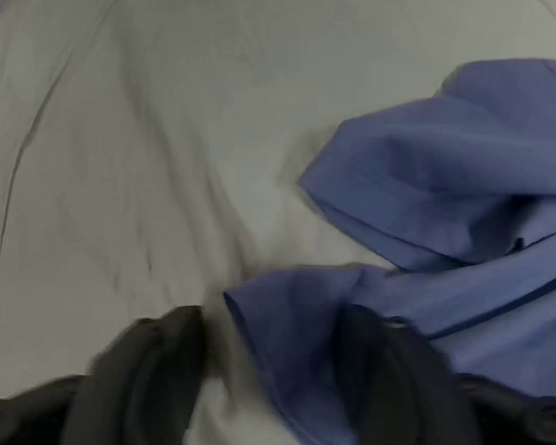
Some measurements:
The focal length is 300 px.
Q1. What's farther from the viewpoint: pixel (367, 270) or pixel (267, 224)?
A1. Pixel (367, 270).

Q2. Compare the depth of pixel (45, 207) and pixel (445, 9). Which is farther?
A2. Pixel (445, 9).

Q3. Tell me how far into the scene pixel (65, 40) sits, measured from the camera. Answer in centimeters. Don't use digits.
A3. Seventeen centimetres.

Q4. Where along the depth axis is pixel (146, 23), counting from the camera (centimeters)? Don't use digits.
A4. Sixteen centimetres.

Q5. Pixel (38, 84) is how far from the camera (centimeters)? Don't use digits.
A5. Fifteen centimetres.

